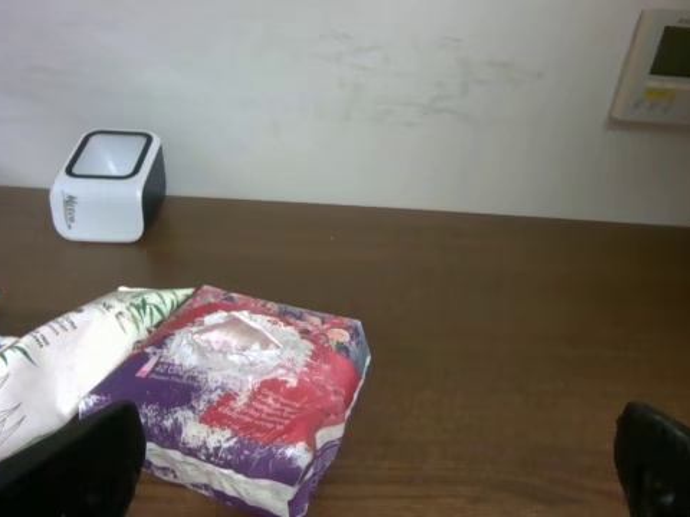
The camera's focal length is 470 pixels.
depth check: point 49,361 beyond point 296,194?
No.

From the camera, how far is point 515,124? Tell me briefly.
About 573 millimetres.

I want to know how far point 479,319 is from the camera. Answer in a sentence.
It's 422 millimetres away.

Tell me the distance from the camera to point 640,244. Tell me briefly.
Close to 583 millimetres.

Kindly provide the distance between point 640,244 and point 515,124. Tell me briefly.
228 millimetres

